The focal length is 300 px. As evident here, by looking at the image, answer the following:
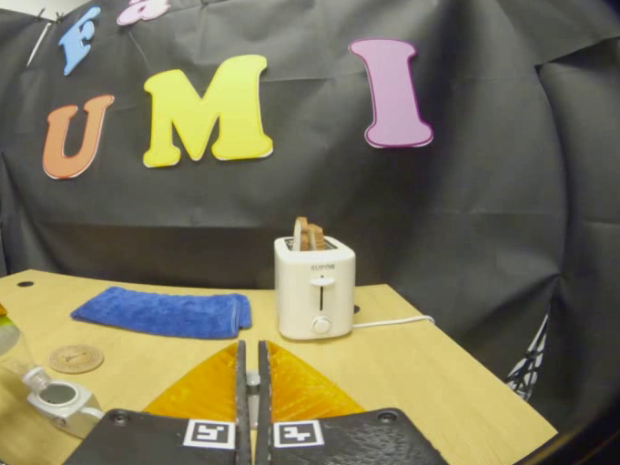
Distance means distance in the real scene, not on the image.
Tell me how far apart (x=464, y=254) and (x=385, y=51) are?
55.3cm

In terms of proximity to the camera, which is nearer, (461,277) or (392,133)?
(392,133)

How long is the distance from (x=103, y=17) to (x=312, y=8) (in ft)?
2.807

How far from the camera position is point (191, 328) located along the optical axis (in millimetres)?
457

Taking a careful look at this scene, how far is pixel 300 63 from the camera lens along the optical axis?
590 millimetres

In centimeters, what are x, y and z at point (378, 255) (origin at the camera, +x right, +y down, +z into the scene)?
(15.7, 6.0, 65.7)

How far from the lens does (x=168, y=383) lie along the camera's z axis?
0.303 meters

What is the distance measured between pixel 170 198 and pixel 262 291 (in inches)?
13.22

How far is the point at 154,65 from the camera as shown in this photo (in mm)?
623

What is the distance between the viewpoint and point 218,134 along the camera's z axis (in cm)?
62.8

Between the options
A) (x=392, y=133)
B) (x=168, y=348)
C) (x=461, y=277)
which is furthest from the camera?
(x=461, y=277)

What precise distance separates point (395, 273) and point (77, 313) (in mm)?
693

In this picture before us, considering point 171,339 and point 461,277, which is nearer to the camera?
point 171,339

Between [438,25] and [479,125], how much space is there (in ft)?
1.065

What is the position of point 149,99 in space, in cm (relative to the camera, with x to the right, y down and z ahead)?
(-42.0, -41.0, 63.0)

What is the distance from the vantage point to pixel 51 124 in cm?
63.6

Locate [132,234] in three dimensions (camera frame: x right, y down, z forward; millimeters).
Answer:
(-447, 12, 648)

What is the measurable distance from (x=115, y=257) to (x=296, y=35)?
832mm

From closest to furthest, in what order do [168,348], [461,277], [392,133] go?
1. [168,348]
2. [392,133]
3. [461,277]

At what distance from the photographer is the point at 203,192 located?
639mm

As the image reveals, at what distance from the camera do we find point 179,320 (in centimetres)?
47.4

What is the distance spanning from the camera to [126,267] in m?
0.665
